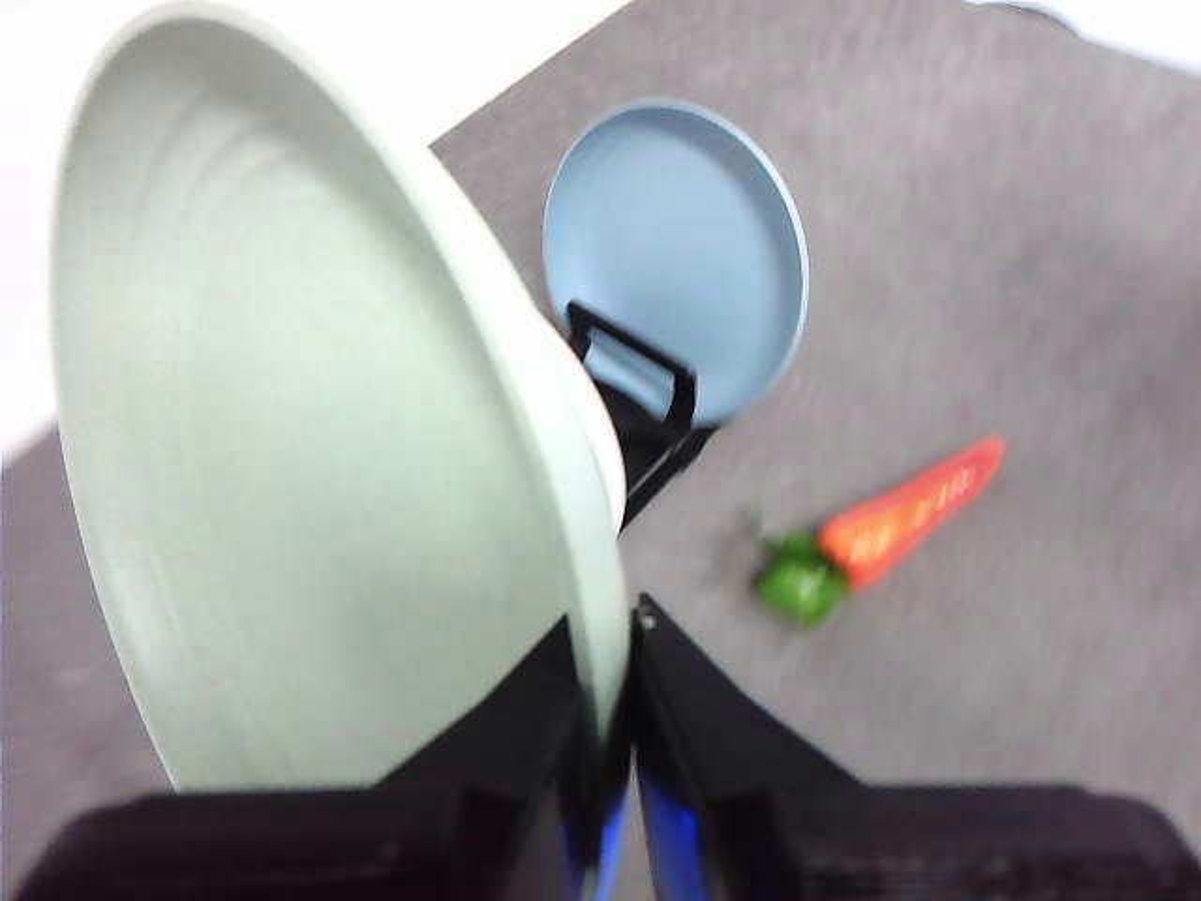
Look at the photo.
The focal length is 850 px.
Question: How far is the blue plate seen at column 672, row 235 from where the picture was taken?
Answer: That's 53 centimeters.

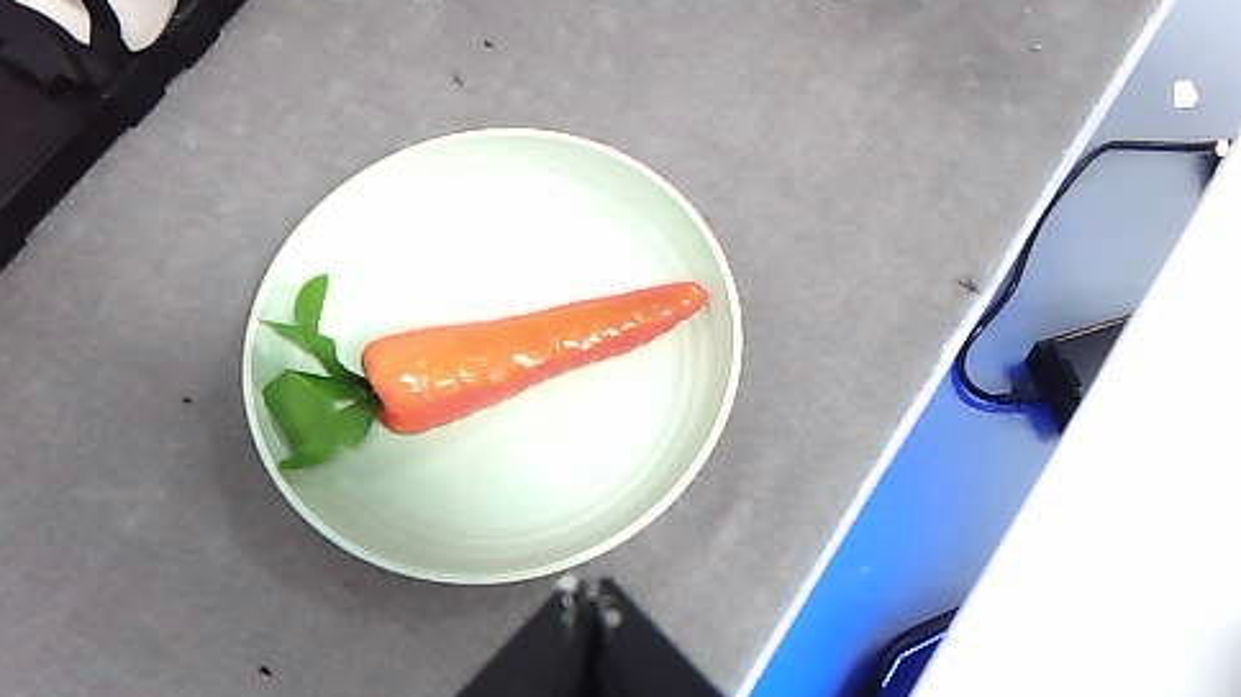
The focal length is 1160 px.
Question: How far is the carrot seen at column 434, row 375 from where the picture was taken?
Answer: That's 45 centimeters.

